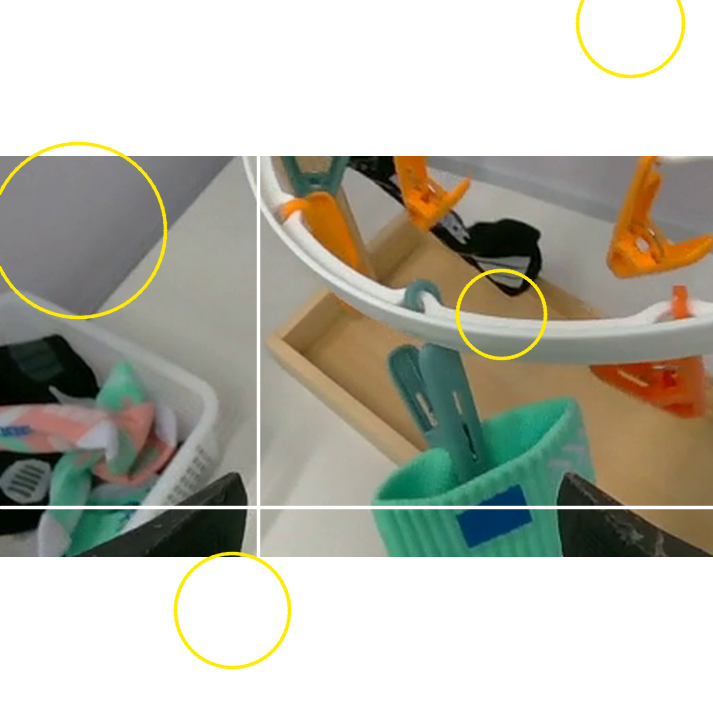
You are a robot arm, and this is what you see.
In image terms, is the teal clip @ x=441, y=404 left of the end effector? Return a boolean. false
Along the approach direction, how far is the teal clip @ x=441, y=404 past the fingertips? 2.3 inches
